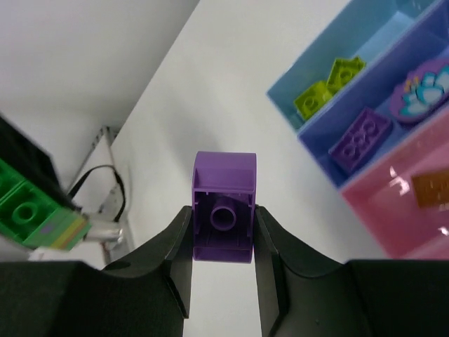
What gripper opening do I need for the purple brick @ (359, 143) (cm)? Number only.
3.6
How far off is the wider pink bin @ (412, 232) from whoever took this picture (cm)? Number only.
26.4
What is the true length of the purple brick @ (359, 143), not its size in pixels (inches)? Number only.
2.6
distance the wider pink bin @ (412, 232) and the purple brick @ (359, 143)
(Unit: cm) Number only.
10.1
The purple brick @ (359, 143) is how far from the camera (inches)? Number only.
11.7
